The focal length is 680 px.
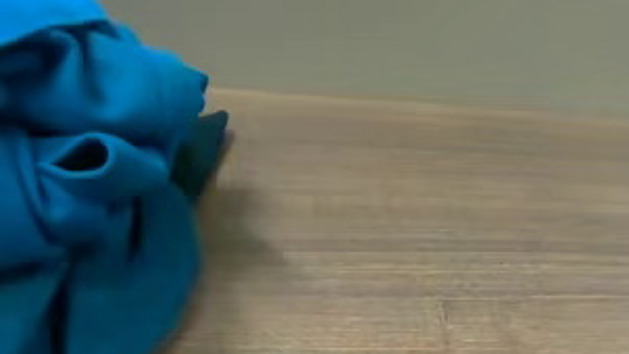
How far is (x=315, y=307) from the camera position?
1.217 feet

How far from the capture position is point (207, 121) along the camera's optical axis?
1.714 feet

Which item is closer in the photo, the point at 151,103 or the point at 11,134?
the point at 11,134

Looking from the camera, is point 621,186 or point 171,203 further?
point 621,186

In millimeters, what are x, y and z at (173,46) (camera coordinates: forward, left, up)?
(609, 118, 113)

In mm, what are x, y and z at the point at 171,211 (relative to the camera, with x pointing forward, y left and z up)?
(367, 72, -18)

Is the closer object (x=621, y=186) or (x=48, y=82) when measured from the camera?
(x=48, y=82)

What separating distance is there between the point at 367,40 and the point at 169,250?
30.9 centimetres

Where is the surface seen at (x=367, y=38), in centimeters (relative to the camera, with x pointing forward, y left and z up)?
(59.5, -4.8, 12.2)

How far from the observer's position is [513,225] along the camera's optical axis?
448 mm

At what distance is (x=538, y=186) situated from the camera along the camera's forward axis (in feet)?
1.633

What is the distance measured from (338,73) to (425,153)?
0.424ft

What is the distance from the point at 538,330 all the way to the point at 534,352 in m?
0.019

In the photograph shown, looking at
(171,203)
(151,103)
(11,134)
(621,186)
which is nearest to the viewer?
(11,134)

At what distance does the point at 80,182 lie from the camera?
286 millimetres

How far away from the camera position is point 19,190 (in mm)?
279

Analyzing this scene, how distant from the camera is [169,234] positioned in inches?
14.31

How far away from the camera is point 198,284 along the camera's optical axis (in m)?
0.385

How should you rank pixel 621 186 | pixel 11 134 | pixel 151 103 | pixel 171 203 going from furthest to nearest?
pixel 621 186 → pixel 171 203 → pixel 151 103 → pixel 11 134

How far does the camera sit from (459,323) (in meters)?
0.364

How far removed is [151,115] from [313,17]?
0.286m

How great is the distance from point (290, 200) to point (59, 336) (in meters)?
0.190

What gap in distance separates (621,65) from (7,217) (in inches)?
20.77
